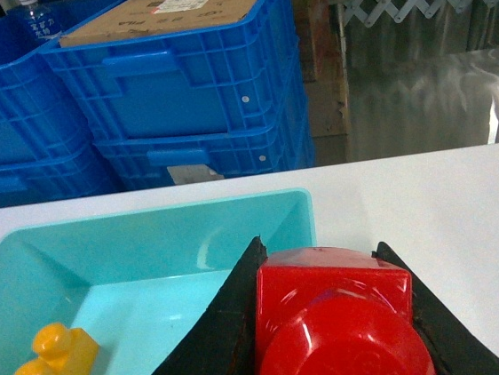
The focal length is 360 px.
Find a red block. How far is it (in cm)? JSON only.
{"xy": [335, 310], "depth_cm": 6.1}
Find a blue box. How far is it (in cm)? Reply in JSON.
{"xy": [133, 277], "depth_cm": 41.1}
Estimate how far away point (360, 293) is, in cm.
7.2
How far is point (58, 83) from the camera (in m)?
0.547
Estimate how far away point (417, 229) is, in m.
0.417
